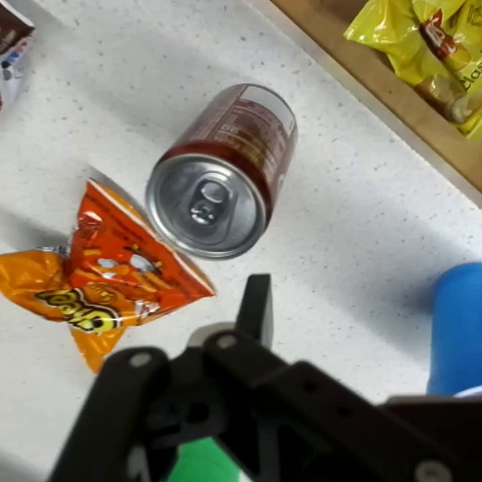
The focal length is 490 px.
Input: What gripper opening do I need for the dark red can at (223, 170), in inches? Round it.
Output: 2 inches
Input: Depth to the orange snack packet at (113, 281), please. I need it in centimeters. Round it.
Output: 32 centimeters
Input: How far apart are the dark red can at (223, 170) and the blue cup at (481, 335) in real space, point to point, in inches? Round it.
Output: 7 inches
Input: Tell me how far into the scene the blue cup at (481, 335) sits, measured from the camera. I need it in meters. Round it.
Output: 0.28 meters
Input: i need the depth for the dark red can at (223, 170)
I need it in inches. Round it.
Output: 8 inches
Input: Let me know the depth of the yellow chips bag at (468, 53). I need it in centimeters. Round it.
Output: 36 centimeters
